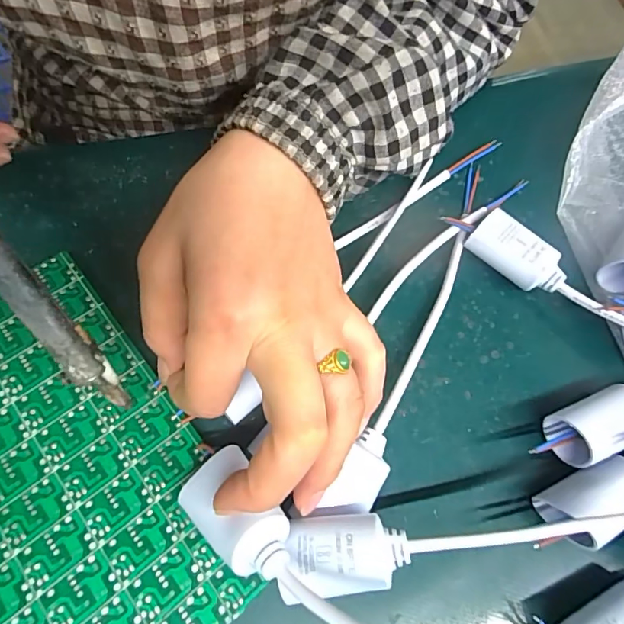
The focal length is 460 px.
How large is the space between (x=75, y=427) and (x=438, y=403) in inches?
6.91

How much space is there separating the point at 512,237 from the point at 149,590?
0.778ft

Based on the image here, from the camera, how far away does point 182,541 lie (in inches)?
7.87

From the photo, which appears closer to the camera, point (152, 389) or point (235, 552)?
point (235, 552)

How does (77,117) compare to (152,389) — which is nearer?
(152,389)

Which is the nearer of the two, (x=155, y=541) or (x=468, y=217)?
(x=155, y=541)

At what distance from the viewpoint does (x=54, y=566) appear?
18.9 cm

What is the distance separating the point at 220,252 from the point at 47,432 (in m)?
0.122

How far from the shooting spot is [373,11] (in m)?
0.197

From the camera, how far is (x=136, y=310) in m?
0.246

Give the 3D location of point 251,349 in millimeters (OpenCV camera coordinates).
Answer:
(-23, 14, 173)

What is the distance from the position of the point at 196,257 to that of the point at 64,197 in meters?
0.143

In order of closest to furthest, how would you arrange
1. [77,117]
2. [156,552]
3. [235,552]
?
[235,552] < [156,552] < [77,117]

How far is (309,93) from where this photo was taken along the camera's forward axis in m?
0.192

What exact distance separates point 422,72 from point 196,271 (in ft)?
0.421

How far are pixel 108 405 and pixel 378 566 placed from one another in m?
0.136

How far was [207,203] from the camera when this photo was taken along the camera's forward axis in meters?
0.175

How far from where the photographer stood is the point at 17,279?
0.165 m

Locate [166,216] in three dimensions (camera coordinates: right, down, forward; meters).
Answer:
(-0.060, -0.039, 0.184)

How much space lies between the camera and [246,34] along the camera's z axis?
0.212 metres

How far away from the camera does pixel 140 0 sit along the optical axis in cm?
18.2

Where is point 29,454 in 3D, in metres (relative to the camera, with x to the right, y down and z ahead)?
(-0.126, 0.062, 0.203)

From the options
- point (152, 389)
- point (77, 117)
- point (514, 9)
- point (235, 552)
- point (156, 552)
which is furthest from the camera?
point (77, 117)
